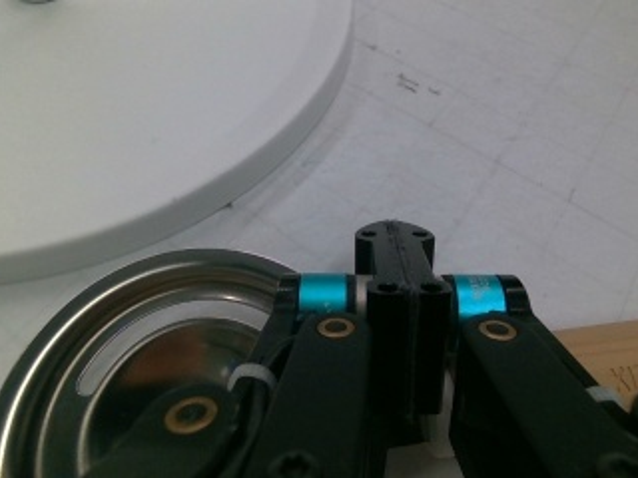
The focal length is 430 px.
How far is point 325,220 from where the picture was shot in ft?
0.40

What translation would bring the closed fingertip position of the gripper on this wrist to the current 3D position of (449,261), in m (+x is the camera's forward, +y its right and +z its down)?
(0.002, 0.018, -0.001)

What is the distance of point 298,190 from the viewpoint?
0.413 feet

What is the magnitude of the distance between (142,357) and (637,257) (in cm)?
12.8

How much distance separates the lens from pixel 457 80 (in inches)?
5.80

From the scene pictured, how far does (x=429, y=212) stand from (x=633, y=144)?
2.99 inches

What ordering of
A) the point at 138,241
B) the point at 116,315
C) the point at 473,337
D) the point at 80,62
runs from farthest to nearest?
the point at 80,62 → the point at 138,241 → the point at 116,315 → the point at 473,337

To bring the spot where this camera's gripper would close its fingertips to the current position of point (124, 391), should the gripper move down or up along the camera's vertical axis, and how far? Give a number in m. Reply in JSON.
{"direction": "down", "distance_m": 0.022}

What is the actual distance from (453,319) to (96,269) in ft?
0.29

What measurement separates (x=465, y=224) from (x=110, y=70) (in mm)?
115

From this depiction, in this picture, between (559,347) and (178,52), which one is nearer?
(559,347)

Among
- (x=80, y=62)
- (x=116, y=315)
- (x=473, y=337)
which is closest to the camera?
(x=473, y=337)

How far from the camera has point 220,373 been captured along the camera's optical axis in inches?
3.54

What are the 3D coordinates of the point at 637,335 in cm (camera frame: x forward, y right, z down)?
(8.4, 6.5, 2.0)

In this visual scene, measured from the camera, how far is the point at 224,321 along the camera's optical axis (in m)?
0.09

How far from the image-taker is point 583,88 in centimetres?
14.6

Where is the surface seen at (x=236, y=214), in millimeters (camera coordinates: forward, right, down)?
(122, -23, -7)

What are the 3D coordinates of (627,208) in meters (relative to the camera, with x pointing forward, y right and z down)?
(0.122, 0.092, -0.009)

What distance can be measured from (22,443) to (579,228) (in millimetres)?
139

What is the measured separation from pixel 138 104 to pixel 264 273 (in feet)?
0.23

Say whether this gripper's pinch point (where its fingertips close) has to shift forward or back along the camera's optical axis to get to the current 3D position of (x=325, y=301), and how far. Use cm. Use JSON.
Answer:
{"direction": "back", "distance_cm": 3.4}

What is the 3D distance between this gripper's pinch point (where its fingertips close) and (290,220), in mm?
30

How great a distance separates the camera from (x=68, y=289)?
0.369 feet

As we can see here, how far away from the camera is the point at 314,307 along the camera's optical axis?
7.8 centimetres

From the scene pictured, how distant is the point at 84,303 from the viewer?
8.9 centimetres

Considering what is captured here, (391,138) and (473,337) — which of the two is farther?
(391,138)

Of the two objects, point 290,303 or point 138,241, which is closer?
point 290,303
